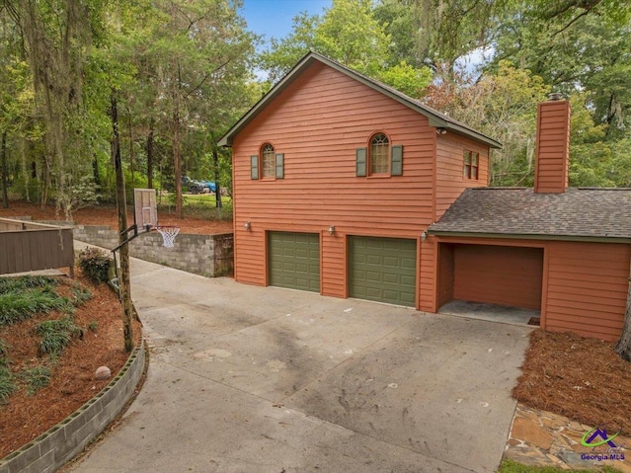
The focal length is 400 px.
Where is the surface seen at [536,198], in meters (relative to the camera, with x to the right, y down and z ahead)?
(5.56, -0.94, 10.03)

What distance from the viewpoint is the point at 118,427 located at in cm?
487

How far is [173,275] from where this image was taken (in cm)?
1332

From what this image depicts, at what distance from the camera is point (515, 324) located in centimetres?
895

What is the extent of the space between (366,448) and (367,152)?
7483 mm

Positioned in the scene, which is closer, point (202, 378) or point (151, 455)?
point (151, 455)

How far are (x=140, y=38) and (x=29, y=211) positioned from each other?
1012 cm

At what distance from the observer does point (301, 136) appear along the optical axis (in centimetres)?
1142

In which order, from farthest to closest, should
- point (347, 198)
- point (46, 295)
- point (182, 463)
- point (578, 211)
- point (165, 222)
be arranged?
point (165, 222)
point (347, 198)
point (578, 211)
point (46, 295)
point (182, 463)

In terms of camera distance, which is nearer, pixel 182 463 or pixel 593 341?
pixel 182 463

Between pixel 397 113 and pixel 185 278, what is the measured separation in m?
8.34

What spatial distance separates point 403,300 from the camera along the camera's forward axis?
407 inches

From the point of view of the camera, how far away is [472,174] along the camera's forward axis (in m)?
12.2

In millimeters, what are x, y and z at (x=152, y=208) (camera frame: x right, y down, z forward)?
(-2685, -456, 6590)

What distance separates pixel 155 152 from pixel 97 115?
454 inches

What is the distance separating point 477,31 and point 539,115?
4.06 meters

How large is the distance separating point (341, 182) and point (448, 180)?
2.80 metres

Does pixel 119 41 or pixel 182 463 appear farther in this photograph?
pixel 119 41

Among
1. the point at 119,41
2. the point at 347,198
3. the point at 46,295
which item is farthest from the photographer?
the point at 119,41

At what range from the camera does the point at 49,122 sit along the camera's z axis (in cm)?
572

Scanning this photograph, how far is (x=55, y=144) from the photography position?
5.65m

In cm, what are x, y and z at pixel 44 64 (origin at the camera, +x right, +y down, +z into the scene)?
(-386, -245, 570)

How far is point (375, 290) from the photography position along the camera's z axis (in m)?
10.8
